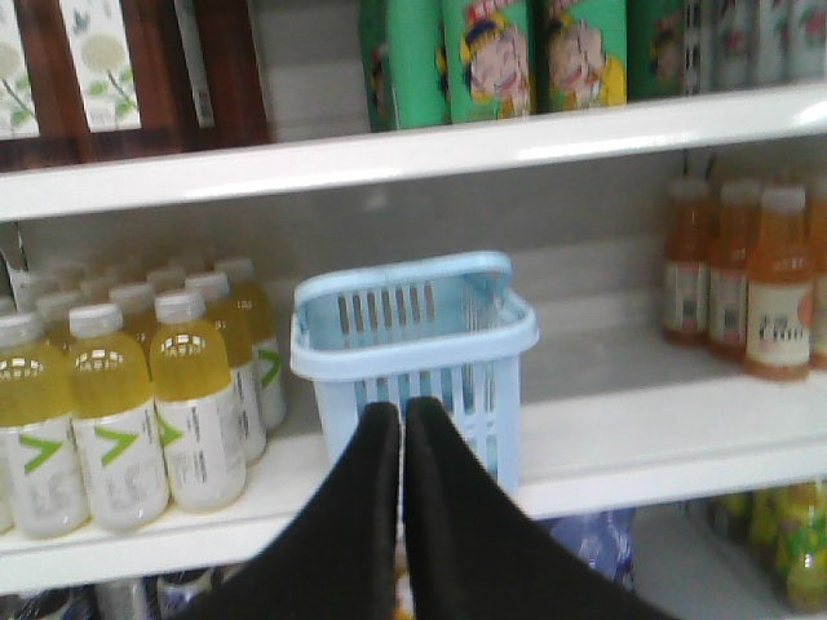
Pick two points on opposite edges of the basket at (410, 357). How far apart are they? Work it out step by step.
Real span ≈ 17.8 cm
Edges: (291, 341), (518, 373)
Apparent span = √((518 − 291)² + (373 − 341)²) = 229 px
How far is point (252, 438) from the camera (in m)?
0.623
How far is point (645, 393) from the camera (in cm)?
69.7
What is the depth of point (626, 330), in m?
0.883
